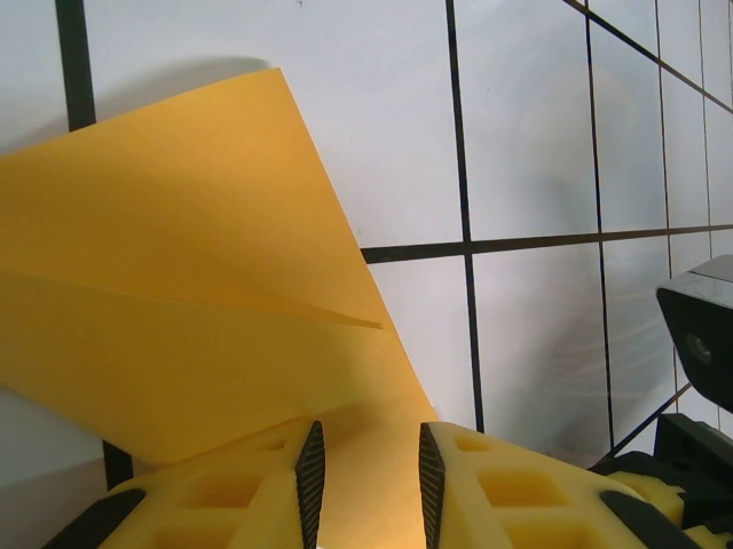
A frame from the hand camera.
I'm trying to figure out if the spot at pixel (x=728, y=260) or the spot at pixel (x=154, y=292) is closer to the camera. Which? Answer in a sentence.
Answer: Comparing the spot at pixel (x=728, y=260) and the spot at pixel (x=154, y=292), the smaller distance from the camera belongs to the spot at pixel (x=154, y=292).
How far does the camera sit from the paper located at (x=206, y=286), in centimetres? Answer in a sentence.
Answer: Measured from the camera, the paper located at (x=206, y=286) is 8.1 centimeters away.
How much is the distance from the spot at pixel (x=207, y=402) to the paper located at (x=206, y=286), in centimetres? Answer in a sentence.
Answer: Taking depth into account, the spot at pixel (x=207, y=402) and the paper located at (x=206, y=286) are 2.0 centimeters apart.
